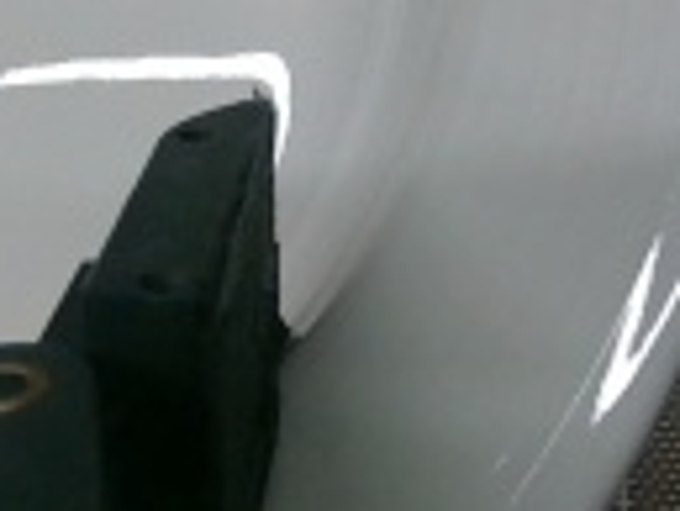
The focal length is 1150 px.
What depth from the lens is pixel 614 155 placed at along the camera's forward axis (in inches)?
3.24

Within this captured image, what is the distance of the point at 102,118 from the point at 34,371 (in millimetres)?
74

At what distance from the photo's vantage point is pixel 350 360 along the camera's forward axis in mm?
86

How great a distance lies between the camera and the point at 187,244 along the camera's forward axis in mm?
76

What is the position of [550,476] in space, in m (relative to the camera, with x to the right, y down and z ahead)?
(0.014, 0.014, 0.076)

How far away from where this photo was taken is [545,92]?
87 mm

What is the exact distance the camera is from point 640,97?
0.083 m

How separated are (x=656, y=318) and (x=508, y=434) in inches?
0.50

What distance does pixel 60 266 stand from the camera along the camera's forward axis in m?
0.131

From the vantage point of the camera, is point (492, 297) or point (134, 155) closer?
point (492, 297)

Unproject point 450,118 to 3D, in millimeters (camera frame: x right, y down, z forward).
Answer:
(9, -11, 90)

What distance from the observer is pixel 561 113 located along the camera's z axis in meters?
0.085

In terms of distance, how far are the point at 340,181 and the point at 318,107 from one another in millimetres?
16

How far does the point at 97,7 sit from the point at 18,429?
0.094m

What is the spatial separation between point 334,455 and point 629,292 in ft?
0.077

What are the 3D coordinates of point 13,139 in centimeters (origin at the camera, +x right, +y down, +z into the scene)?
(-4.1, -1.5, 14.4)

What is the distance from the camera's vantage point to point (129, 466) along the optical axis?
2.92 inches

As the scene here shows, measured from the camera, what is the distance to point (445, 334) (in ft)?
0.274
